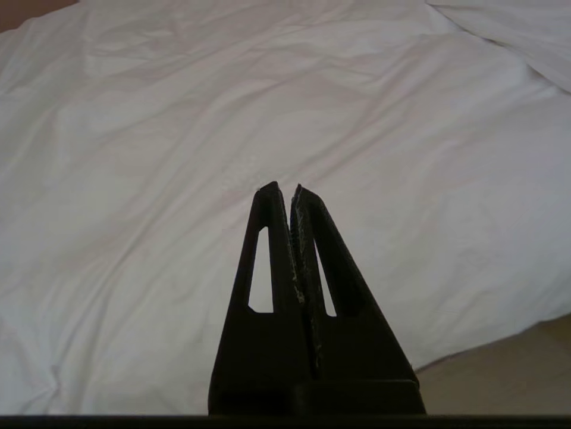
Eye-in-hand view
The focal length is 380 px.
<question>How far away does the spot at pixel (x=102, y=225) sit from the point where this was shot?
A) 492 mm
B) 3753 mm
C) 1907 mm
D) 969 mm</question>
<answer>A</answer>
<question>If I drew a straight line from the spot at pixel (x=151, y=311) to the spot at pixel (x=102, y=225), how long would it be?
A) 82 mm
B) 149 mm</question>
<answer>B</answer>
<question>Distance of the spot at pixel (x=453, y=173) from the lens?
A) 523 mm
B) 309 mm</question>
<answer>A</answer>
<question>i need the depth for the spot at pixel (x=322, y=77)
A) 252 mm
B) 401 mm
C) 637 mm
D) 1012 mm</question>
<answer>C</answer>
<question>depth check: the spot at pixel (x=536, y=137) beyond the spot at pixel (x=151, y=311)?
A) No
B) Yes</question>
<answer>B</answer>
